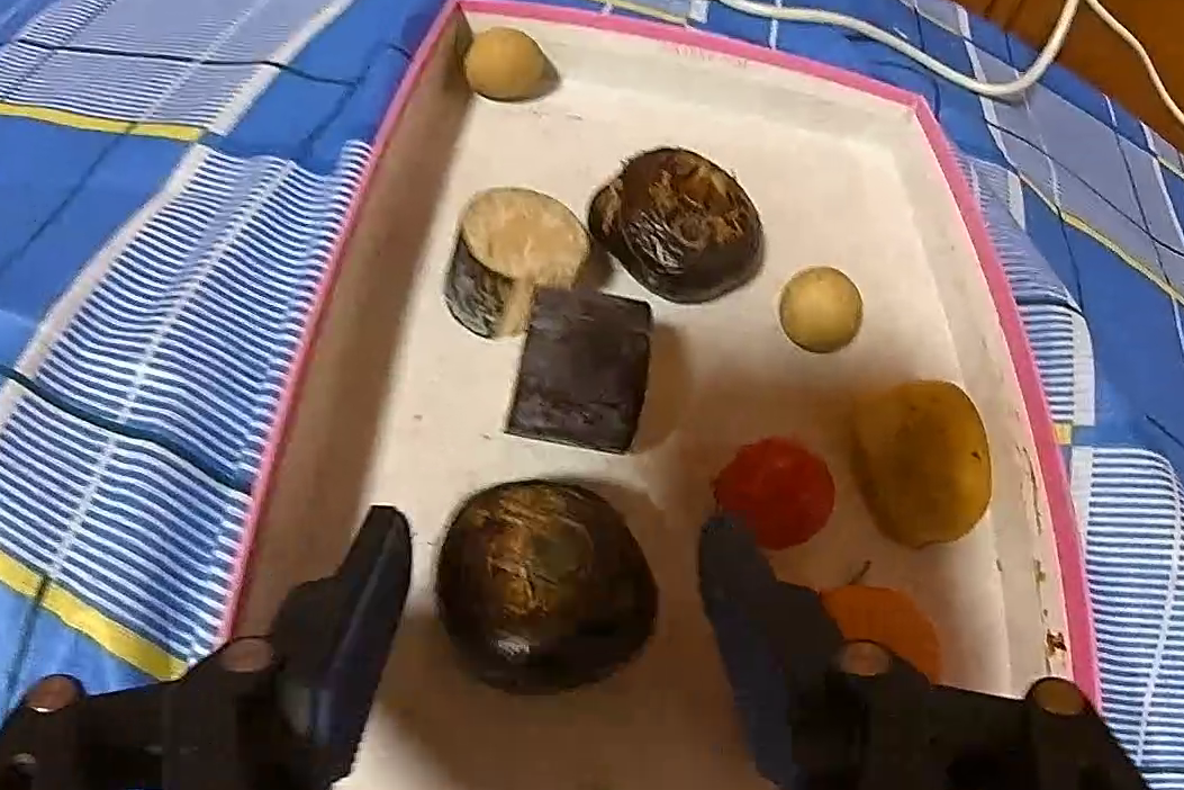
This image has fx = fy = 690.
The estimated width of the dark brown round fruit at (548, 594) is 4.2 centimetres.
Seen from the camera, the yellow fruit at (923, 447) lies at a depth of 15.5 centimetres.
